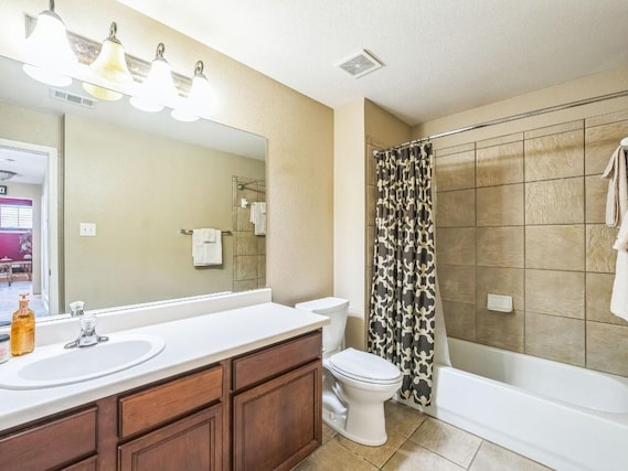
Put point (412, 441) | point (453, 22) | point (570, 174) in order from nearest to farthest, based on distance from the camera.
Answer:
point (453, 22) → point (412, 441) → point (570, 174)

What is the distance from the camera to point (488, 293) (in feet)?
8.05

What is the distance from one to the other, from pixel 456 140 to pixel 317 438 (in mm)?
2546

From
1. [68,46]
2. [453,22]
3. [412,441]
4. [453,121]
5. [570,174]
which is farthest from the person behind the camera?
[453,121]

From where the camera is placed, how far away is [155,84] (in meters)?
1.42

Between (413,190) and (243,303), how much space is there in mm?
1443

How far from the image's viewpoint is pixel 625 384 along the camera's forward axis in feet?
6.00

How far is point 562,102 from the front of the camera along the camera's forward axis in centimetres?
216

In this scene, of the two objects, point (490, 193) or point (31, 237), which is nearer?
point (31, 237)

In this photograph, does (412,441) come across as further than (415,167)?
No

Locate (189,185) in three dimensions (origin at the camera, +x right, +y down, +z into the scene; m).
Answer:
(-0.73, -0.29, 1.66)

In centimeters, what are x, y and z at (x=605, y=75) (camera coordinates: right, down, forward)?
(191, -105, 201)

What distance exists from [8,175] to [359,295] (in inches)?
84.1

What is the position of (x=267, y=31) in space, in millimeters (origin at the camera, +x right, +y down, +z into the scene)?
(-253, -1102, 1554)

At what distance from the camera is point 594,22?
1.55 meters

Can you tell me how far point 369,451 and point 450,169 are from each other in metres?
2.29

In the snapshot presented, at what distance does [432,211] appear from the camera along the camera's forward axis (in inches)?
83.6

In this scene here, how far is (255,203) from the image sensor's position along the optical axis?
6.35 feet

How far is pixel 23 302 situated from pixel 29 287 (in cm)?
12

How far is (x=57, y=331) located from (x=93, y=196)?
607mm

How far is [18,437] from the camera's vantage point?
2.30ft

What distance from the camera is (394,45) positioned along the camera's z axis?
1692mm
